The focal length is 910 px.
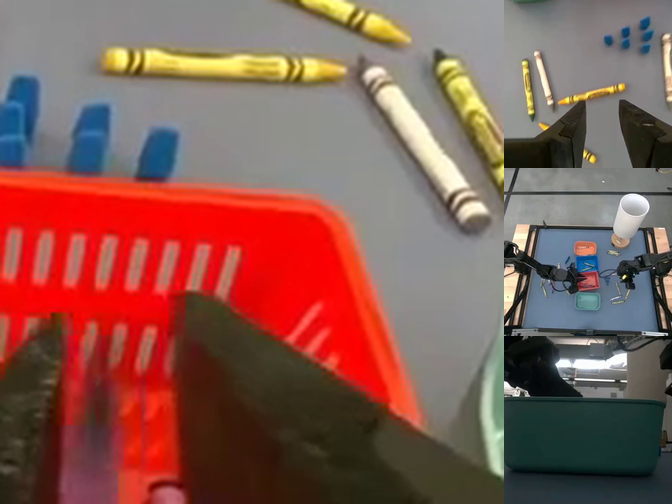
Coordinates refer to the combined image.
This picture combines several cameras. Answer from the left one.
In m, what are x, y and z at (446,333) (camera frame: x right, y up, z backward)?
(0.051, -0.022, -0.276)

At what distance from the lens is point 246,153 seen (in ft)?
1.005

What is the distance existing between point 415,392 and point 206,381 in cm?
17.6

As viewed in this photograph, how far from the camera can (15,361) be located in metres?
0.084

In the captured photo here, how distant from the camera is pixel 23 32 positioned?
1.046 ft

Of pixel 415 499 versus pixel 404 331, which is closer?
pixel 415 499

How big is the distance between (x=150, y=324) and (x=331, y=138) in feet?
0.431

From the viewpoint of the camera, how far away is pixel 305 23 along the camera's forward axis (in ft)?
1.227

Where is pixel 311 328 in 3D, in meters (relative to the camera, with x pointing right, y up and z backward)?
(0.011, -0.016, -0.203)

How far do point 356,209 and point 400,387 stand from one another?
0.425 ft

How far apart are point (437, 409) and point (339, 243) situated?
75 millimetres

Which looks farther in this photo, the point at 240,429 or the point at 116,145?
the point at 116,145

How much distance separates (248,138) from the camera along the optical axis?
1.027 feet

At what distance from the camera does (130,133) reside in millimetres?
296

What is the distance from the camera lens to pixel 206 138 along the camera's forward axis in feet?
1.006

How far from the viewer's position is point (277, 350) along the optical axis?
92 millimetres

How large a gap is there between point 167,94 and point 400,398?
170 mm

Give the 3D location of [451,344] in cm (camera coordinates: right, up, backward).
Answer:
(5.2, -2.5, -27.5)

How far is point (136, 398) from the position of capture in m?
0.224

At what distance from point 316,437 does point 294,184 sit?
0.232m
